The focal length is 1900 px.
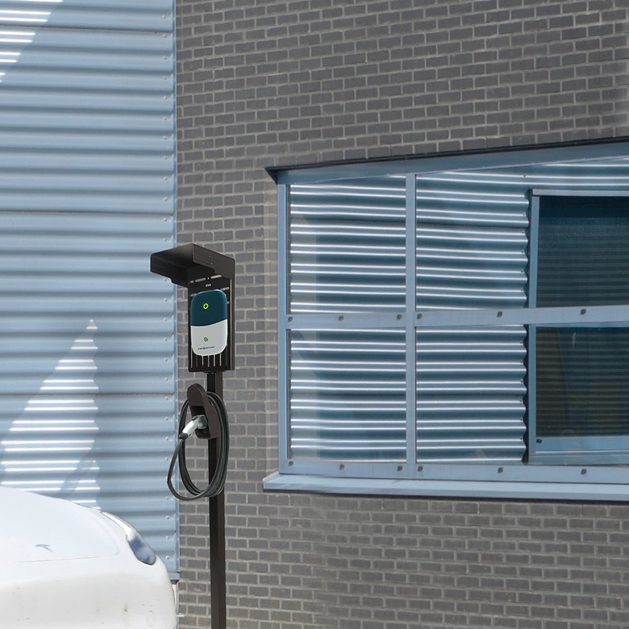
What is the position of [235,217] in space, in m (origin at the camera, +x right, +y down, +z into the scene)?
(-0.46, -0.57, 11.06)

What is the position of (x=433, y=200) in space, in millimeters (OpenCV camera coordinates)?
(647, -620, 10366)

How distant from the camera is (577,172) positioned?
32.5 ft

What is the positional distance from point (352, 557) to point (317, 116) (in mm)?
2460

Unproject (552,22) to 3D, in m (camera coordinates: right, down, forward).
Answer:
(1.23, -1.52, 9.86)

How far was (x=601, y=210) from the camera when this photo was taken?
981 centimetres

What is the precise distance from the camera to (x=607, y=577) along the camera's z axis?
31.6 feet

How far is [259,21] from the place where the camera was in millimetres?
10989

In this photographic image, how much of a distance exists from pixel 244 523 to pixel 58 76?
286 centimetres

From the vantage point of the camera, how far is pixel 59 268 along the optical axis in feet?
37.0

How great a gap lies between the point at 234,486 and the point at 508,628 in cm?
189

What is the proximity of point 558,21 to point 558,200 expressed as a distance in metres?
0.92

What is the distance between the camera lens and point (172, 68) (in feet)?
37.4

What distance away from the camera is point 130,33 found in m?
11.3

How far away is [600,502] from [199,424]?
2.15m

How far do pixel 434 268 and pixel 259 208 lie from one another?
119cm

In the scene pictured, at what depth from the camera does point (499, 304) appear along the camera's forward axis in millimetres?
10149

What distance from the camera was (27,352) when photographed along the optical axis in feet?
36.8
